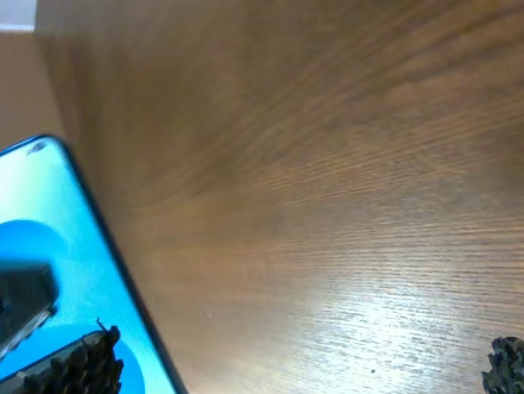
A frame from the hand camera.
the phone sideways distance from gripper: Left 4.6 inches.
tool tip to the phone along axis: 2.7 inches.
